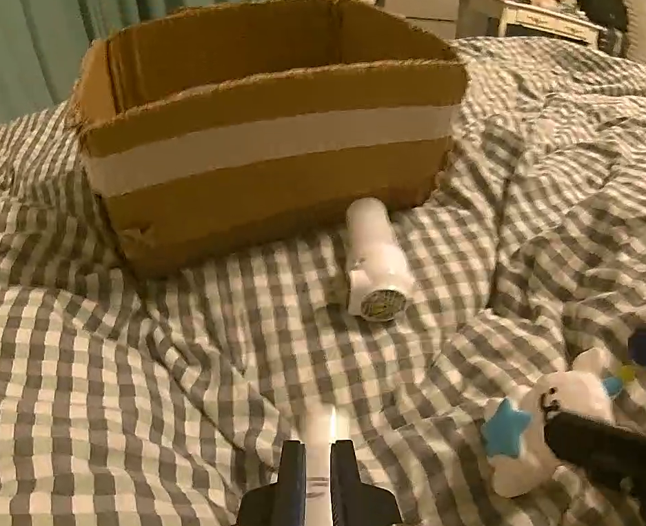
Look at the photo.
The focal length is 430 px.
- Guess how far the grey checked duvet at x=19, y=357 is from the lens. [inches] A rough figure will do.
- Its depth is about 8 in.
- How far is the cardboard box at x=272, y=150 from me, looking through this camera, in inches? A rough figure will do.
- 11 in, roughly.
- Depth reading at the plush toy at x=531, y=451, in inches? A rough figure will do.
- I'd estimate 6 in.
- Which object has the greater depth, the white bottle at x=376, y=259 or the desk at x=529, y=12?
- The desk, I'd say.
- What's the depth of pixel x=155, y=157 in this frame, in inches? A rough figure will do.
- Somewhere near 9 in.
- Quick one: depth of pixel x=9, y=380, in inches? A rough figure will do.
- I'd say 7 in.
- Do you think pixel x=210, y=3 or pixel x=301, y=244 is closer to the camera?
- That would be pixel x=301, y=244.
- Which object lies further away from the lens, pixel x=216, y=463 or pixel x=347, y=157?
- Pixel x=347, y=157, I'd say.
